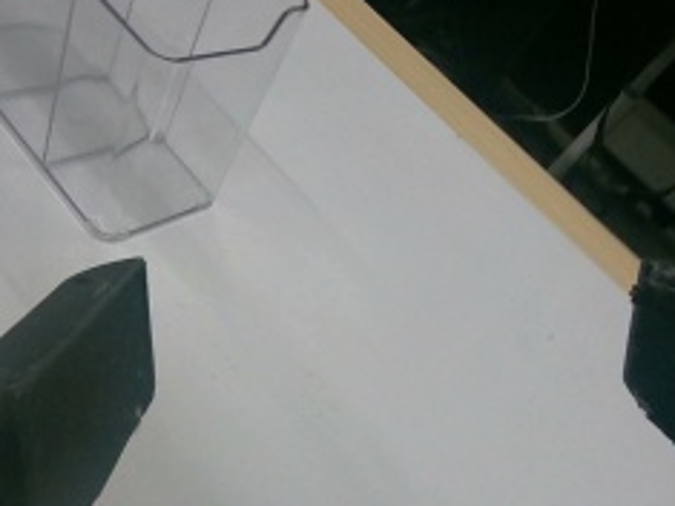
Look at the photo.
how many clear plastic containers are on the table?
just one

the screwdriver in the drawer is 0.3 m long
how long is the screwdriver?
0.3 m

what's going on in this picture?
a clear plastic container sits on a white tabletop with a wood-coloured edge, seen between two dark gripper fingers.

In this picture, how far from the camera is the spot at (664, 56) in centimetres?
155.0 centimetres

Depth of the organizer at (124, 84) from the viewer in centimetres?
19.0 centimetres

